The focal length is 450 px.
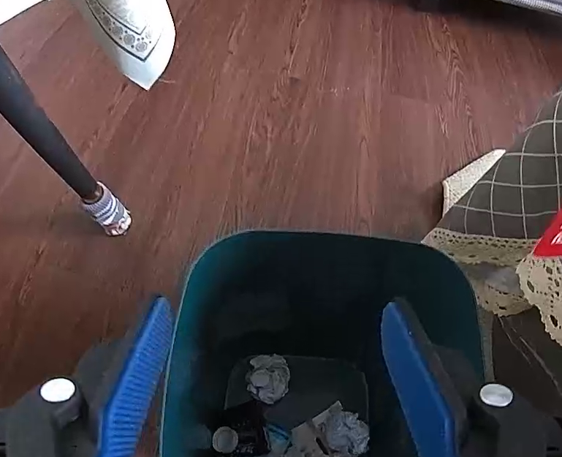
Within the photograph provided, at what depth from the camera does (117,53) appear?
1.240ft

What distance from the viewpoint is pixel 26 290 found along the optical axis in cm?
58.7

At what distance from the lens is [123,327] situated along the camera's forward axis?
22.69 inches

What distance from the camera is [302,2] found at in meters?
1.016

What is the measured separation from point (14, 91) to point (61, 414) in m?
0.411

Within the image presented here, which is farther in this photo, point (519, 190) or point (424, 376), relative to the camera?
point (519, 190)

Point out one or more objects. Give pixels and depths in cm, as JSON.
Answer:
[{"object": "teal bin", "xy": [321, 262], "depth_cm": 37.7}]

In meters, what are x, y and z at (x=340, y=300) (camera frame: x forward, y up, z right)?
(0.438, -0.072, 0.059)

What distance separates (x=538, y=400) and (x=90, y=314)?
58.0cm

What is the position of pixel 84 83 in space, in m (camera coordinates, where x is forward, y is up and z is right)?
(0.822, 0.290, -0.403)

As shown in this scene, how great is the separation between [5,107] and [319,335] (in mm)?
427

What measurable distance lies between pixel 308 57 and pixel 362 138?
9.61 inches

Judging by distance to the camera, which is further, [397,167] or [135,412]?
[397,167]

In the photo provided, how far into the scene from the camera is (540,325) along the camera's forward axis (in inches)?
18.43

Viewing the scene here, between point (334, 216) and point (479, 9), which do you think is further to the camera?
point (479, 9)

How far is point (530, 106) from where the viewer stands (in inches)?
34.28

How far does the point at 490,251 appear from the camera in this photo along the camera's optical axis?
1.564ft

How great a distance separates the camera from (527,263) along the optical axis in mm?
290
